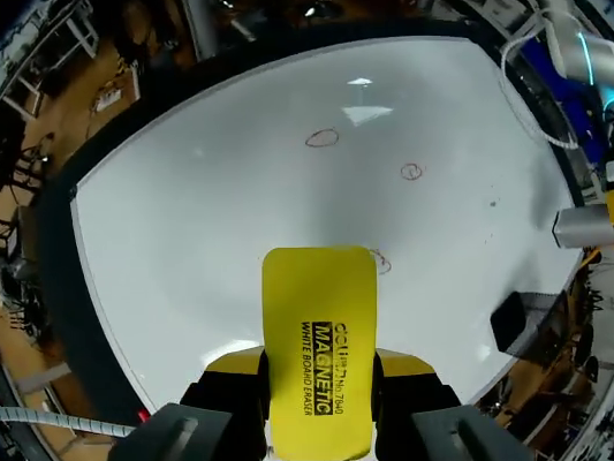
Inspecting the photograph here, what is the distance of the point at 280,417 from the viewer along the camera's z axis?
0.274 ft

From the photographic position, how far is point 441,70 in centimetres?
31.4

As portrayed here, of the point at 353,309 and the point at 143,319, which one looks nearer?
the point at 353,309

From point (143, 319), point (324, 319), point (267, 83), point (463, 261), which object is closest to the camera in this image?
point (324, 319)

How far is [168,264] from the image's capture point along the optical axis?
24.4 centimetres

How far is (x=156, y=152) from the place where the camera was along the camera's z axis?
26.5cm

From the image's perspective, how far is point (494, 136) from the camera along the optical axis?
299 mm

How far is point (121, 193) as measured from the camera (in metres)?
0.255

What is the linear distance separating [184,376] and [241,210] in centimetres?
20.9

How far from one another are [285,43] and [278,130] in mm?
185

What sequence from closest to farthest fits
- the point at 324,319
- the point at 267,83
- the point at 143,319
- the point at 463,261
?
the point at 324,319 < the point at 143,319 < the point at 463,261 < the point at 267,83

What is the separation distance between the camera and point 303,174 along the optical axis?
0.268 meters

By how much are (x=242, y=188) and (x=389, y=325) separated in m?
0.225

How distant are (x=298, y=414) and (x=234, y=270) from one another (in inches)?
7.22

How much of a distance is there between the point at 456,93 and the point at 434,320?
0.363 metres

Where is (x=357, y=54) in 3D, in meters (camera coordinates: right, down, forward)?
(0.075, -0.280, 0.305)

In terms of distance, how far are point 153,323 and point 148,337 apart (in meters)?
0.022

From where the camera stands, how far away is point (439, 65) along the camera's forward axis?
0.317 m

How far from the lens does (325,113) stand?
0.282m

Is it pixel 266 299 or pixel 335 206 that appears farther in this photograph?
pixel 335 206

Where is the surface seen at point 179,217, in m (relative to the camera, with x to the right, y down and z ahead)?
(-0.148, -0.017, 0.254)

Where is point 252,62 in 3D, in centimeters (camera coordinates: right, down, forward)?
(-8.4, -25.2, 29.5)
